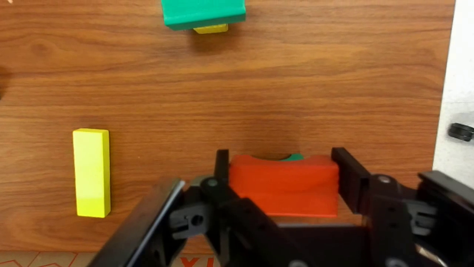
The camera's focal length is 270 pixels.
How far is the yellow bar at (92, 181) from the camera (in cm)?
28.8
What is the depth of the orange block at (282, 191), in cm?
15.5
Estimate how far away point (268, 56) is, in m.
0.261
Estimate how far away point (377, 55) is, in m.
0.257
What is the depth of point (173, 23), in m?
0.200
